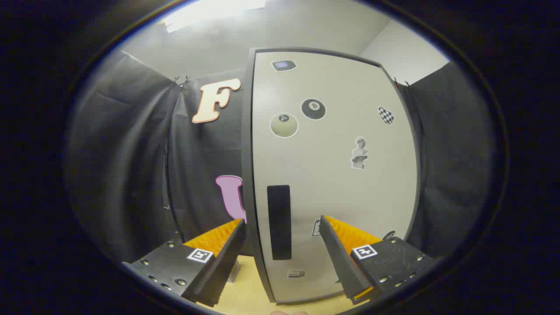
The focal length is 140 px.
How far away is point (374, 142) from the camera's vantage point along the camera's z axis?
18.1 cm

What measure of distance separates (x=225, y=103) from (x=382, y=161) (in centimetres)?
58.7

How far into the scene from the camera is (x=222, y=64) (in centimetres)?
56.8

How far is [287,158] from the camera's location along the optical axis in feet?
0.567

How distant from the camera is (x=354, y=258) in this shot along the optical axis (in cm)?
6.1

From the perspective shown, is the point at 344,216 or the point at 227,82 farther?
the point at 227,82

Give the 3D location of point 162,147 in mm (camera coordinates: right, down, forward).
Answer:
(-557, -85, 481)

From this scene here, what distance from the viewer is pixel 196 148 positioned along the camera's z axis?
508 mm

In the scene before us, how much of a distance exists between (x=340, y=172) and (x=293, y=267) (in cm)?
17.1

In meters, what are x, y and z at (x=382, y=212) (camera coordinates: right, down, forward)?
(0.154, 0.088, 0.171)

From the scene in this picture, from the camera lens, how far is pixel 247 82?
0.585 feet

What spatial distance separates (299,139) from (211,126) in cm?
47.6

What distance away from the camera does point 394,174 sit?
0.585 feet

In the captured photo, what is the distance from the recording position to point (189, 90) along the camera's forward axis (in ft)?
1.751

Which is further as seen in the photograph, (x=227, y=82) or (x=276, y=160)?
(x=227, y=82)

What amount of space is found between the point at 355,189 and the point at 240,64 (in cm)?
82.9

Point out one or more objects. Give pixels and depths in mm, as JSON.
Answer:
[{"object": "bust statue sticker", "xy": [359, 152], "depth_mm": 179}, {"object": "pale ball sticker", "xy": [284, 125], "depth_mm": 177}, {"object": "small dark sticker", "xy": [284, 65], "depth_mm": 188}, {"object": "black eight-ball sticker", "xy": [313, 109], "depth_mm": 181}, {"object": "checkered heart sticker", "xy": [386, 116], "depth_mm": 187}, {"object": "cabinet door", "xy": [332, 175], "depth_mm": 173}]
